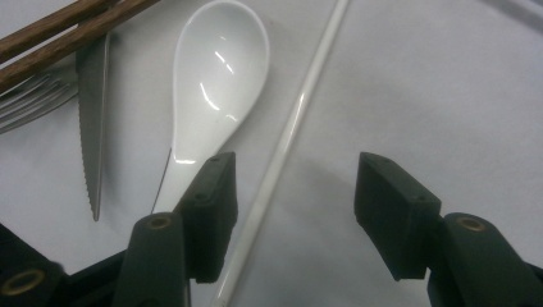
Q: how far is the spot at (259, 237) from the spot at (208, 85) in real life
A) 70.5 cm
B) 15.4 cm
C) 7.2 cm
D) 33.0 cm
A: C) 7.2 cm
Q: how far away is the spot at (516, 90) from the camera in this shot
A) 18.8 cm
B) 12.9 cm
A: B) 12.9 cm
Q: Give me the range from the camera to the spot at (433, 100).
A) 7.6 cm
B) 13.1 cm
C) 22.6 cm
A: B) 13.1 cm
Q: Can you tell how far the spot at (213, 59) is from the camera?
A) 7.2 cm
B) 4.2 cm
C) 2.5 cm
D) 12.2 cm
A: D) 12.2 cm
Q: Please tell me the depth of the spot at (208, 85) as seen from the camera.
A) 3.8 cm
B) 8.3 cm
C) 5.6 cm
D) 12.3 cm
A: D) 12.3 cm
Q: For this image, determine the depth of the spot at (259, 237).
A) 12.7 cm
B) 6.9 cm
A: A) 12.7 cm
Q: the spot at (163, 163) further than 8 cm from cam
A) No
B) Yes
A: B) Yes
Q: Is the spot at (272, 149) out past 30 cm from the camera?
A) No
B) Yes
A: A) No
